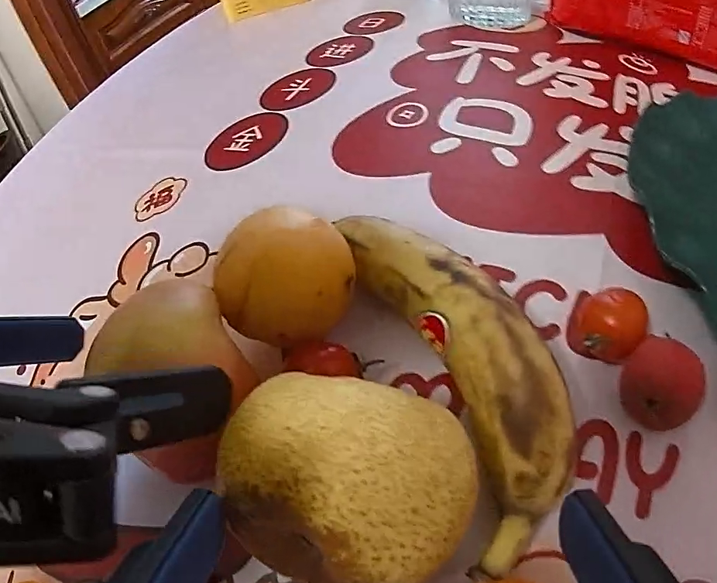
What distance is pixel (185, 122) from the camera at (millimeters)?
Around 338 millimeters.
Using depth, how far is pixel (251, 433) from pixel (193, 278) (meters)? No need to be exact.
Best guess: 0.14 meters.
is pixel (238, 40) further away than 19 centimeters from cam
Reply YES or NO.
YES.
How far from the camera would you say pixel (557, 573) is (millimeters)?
It's about 126 millimeters away.
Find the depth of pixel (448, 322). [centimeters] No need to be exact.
Depth: 16 centimeters.
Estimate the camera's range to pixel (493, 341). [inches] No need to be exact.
Close to 6 inches.
